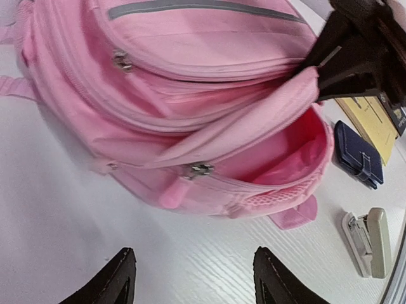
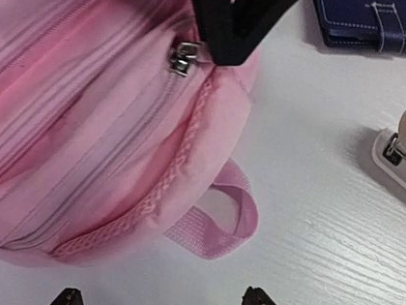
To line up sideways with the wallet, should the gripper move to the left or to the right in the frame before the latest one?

Right.

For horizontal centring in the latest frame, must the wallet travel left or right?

Left.

